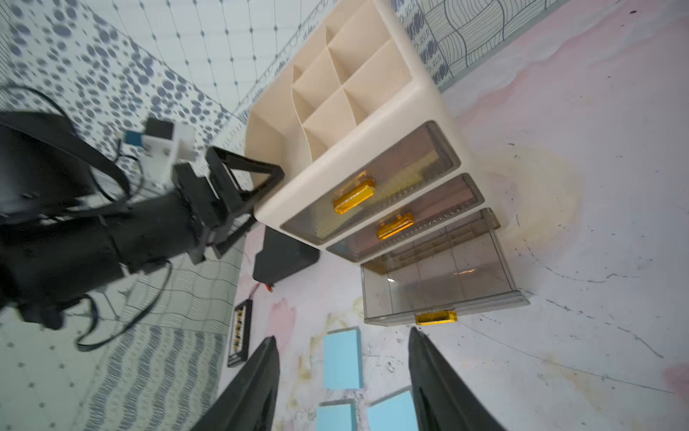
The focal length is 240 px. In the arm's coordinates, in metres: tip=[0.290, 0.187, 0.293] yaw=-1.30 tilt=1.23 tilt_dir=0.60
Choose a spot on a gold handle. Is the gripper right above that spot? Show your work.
Gold handle: pixel (388, 229)
Where the gripper would land: (515, 385)
Error right in the picture ≈ -0.051 m
Error up in the picture ≈ 0.139 m
Picture right, in the arm's axes = (cos(yaw), sin(yaw)) = (cos(-1.30), sin(-1.30)) = (0.267, -0.964)
Picture up, in the arm's axes = (-sin(yaw), cos(yaw)) = (0.964, 0.267)
Move = error right · picture right + error up · picture up = -0.051 · (0.267, -0.964) + 0.139 · (0.964, 0.267) = (0.120, 0.086) m
Target = tip + move = (0.290, 0.187) + (0.120, 0.086) = (0.410, 0.273) m
Distance to move = √(0.120² + 0.086²) = 0.148 m
Lined up (within 0.02 m)? 0.148 ≥ 0.02, so no
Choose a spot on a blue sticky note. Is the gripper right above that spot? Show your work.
Blue sticky note: pixel (343, 343)
Where the gripper would land: (515, 385)
Error right in the picture ≈ -0.235 m
Error up in the picture ≈ 0.061 m
Picture right, in the arm's axes = (cos(yaw), sin(yaw)) = (cos(-1.30), sin(-1.30)) = (0.267, -0.964)
Picture up, in the arm's axes = (-sin(yaw), cos(yaw)) = (0.964, 0.267)
Move = error right · picture right + error up · picture up = -0.235 · (0.267, -0.964) + 0.061 · (0.964, 0.267) = (-0.004, 0.243) m
Target = tip + move = (0.290, 0.187) + (-0.004, 0.243) = (0.286, 0.430) m
Distance to move = √((-0.004)² + 0.243²) = 0.243 m
Lined up (within 0.02 m)? 0.243 ≥ 0.02, so no
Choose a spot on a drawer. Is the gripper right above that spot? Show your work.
Drawer: pixel (420, 159)
Where the gripper would land: (515, 385)
Error right in the picture ≈ 0.024 m (measured parallel to the ground, though from here the point appears left of the landing spot)
Error up in the picture ≈ 0.145 m
Picture right, in the arm's axes = (cos(yaw), sin(yaw)) = (cos(-1.30), sin(-1.30)) = (0.267, -0.964)
Picture up, in the arm's axes = (-sin(yaw), cos(yaw)) = (0.964, 0.267)
Move = error right · picture right + error up · picture up = 0.024 · (0.267, -0.964) + 0.145 · (0.964, 0.267) = (0.146, 0.016) m
Target = tip + move = (0.290, 0.187) + (0.146, 0.016) = (0.436, 0.203) m
Distance to move = √(0.146² + 0.016²) = 0.147 m
Lined up (within 0.02 m)? 0.147 ≥ 0.02, so no
